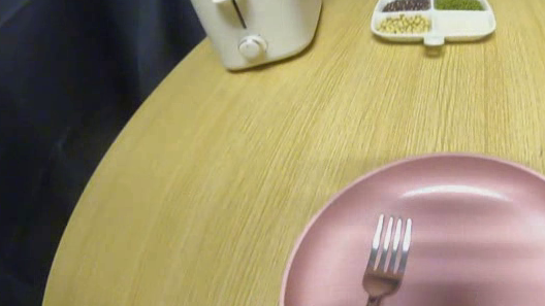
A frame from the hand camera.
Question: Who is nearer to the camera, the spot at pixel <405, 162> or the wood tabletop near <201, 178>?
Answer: The spot at pixel <405, 162>.

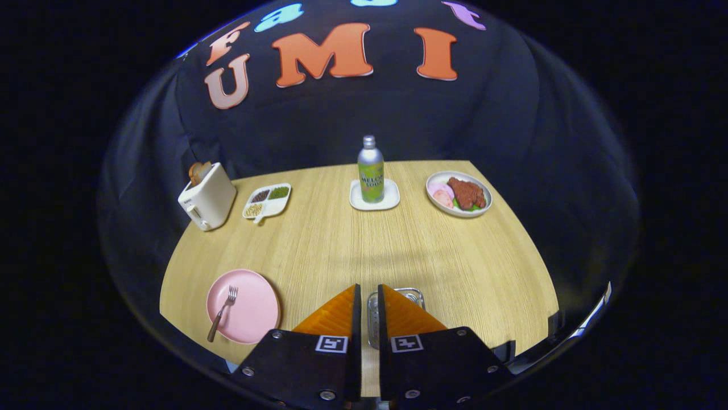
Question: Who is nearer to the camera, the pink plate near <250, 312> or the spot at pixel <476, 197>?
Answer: The pink plate near <250, 312>.

